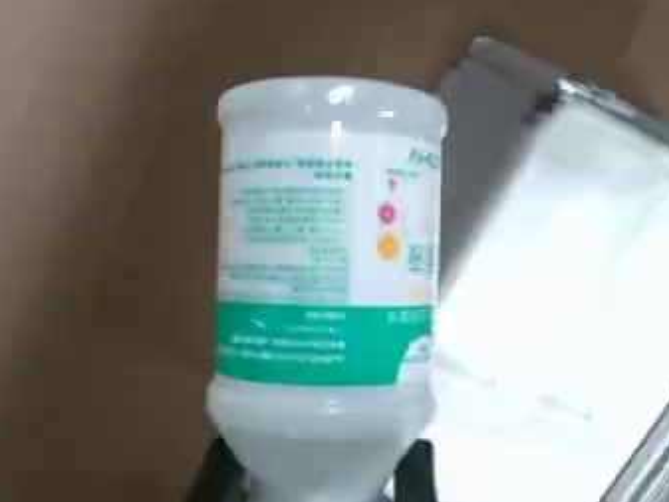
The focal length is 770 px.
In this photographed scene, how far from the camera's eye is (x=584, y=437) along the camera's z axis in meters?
0.378

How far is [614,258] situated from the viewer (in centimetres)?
33.2

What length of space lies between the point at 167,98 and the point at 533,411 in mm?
234

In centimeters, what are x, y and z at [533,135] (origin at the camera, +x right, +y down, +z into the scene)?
(7.8, -4.5, 29.9)

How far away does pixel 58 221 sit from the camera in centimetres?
40.0

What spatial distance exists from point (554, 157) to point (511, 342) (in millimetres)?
87

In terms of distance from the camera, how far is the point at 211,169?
403 mm

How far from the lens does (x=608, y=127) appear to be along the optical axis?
303mm

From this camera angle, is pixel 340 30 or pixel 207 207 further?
pixel 207 207

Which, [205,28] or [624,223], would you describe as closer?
[624,223]

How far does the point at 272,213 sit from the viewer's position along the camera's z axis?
0.442 feet

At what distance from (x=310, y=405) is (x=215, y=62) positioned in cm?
28.4

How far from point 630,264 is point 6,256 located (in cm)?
30.7

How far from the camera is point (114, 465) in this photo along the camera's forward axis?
0.467 meters

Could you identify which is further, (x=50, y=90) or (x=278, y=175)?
(x=50, y=90)

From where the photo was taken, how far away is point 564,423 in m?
0.371

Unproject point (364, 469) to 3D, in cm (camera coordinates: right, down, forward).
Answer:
(0.5, 3.8, 13.4)

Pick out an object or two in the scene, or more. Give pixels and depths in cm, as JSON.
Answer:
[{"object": "hydrogen peroxide", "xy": [322, 278], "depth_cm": 13.1}]
